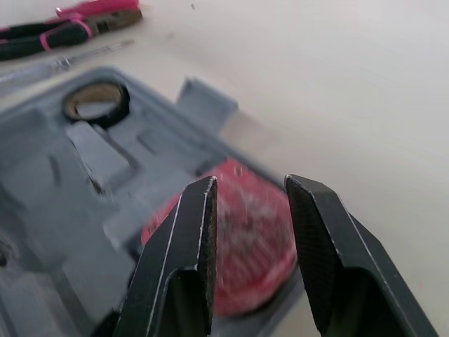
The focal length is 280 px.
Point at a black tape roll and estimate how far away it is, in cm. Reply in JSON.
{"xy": [102, 90], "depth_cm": 19.7}
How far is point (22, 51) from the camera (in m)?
0.25
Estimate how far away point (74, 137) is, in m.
0.17
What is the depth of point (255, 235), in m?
0.11
